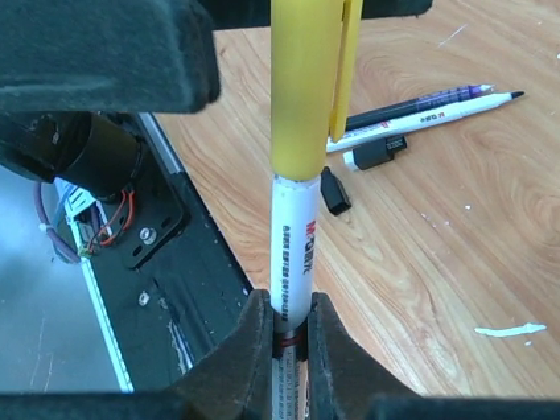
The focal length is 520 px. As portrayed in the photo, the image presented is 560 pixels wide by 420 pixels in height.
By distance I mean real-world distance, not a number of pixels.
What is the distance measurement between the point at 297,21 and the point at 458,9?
30.6 cm

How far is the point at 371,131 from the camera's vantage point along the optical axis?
0.34 m

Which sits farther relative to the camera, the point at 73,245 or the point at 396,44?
the point at 73,245

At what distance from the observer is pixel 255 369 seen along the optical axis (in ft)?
0.29

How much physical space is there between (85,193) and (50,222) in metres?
0.05

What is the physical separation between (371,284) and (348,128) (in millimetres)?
108

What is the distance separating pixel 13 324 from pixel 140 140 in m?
0.22

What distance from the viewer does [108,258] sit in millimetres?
444

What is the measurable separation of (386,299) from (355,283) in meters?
0.02

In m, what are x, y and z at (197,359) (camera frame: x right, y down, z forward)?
(-0.057, 0.105, 0.356)

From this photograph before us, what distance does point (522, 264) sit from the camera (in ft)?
0.87

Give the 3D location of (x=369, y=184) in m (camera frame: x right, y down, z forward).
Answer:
(0.058, -0.016, 0.333)

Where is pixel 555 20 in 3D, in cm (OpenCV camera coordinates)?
(16.4, -11.3, 30.3)

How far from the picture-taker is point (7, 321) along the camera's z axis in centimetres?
49.5

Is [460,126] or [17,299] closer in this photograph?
[460,126]

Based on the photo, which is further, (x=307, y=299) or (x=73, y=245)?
(x=73, y=245)

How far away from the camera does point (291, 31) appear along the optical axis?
83mm

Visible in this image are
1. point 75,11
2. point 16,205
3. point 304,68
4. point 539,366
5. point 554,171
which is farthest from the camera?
point 16,205

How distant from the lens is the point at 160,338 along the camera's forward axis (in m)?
0.38

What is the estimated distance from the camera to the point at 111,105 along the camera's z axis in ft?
0.22

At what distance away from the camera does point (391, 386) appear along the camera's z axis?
0.08 metres

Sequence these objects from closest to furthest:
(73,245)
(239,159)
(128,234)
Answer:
(239,159), (128,234), (73,245)
